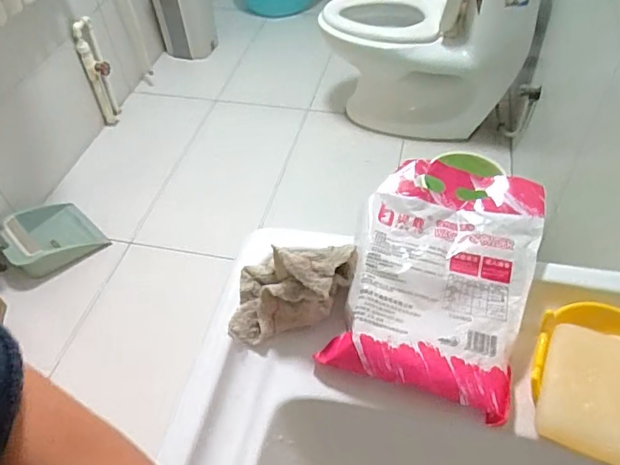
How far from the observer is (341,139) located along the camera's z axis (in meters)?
2.177

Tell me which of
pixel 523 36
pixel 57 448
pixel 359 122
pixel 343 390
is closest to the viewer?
pixel 57 448

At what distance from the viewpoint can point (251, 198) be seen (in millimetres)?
2381

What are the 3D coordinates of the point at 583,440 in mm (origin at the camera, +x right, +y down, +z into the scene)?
(198, 150, 377)

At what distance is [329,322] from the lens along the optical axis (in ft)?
1.622

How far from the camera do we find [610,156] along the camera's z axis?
1395 mm

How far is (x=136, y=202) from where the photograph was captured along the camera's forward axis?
89.58 inches

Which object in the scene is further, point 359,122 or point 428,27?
point 359,122

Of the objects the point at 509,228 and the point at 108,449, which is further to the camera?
the point at 509,228

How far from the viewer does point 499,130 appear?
197.8 centimetres

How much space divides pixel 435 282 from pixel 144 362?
1631 mm

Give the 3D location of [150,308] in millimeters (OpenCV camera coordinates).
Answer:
(-568, 271, 1849)

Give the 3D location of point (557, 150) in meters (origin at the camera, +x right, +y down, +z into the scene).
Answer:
(0.757, -0.252, 1.591)

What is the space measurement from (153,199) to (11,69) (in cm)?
84.5

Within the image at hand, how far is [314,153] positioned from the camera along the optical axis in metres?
2.237

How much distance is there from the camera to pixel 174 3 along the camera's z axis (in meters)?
2.416

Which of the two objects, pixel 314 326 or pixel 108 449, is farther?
pixel 314 326

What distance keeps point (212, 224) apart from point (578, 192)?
153.6cm

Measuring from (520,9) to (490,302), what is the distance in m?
1.417

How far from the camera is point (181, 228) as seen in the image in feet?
7.731

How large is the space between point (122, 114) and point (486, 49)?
1.482 meters

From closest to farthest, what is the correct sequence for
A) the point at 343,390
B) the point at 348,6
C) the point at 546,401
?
the point at 546,401
the point at 343,390
the point at 348,6

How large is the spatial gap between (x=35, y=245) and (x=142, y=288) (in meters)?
0.365
